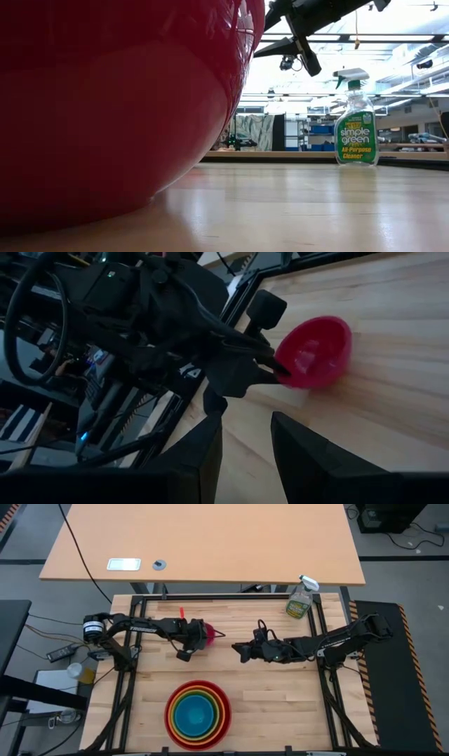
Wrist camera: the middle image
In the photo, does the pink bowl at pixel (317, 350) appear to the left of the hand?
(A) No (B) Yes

(A) No

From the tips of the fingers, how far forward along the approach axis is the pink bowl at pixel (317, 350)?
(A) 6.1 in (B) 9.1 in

(B) 9.1 in

